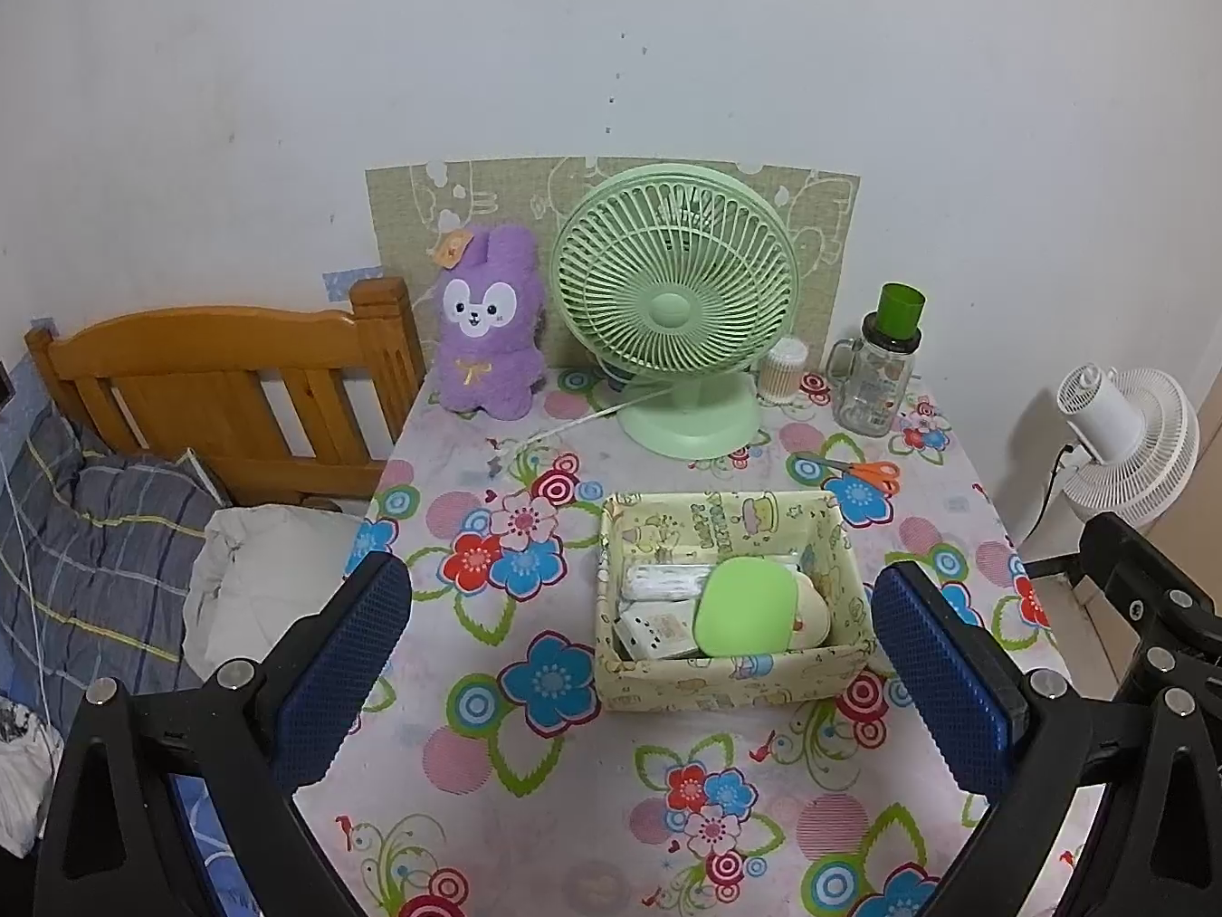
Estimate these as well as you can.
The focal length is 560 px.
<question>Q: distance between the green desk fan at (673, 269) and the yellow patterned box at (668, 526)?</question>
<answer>about 21.3 cm</answer>
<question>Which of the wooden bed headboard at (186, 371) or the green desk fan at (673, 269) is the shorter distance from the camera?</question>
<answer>the green desk fan</answer>
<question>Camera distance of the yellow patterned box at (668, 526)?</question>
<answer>about 46.2 cm</answer>
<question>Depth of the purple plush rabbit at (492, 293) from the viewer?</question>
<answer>about 60.8 cm</answer>
